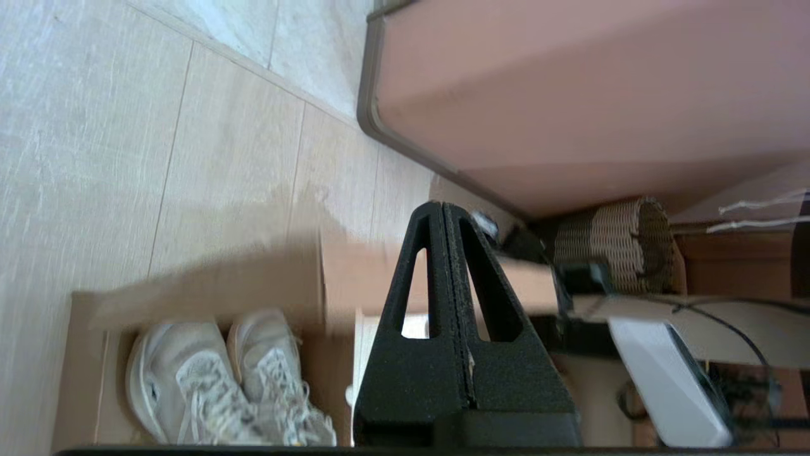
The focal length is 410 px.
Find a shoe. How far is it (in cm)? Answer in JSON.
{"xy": [262, 344], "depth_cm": 56.7}
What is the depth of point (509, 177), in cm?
100.2
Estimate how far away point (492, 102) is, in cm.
76.9
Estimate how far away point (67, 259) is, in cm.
48.0
